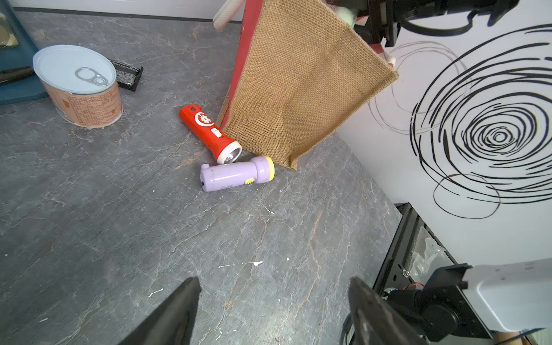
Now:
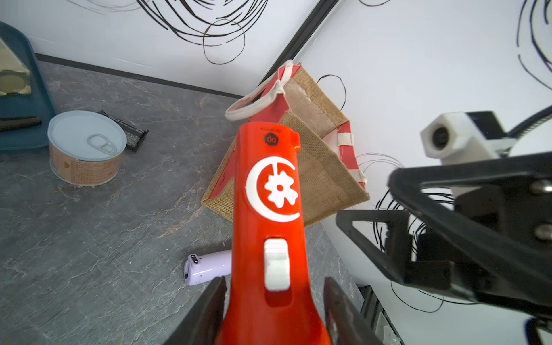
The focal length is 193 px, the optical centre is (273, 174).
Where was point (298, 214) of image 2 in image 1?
moved
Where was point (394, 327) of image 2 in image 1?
[438, 239]
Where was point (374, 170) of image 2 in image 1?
[409, 67]
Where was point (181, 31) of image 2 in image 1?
out of view
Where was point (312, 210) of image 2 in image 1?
[330, 115]
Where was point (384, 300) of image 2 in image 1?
[426, 214]
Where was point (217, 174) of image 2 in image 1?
[224, 105]
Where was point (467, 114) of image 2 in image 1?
out of view
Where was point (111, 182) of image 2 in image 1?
[119, 122]
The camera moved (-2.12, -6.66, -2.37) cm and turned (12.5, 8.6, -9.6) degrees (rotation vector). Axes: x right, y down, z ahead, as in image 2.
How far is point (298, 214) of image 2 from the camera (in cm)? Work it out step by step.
Same point in image 1: it moved, so can't triangulate
Estimated depth ≈ 9.3 cm
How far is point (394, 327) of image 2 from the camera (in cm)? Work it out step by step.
Same point in image 1: (438, 239)
Lens distortion: small, but non-square pixels can throw off triangulation
Estimated depth ≈ 57.9 cm
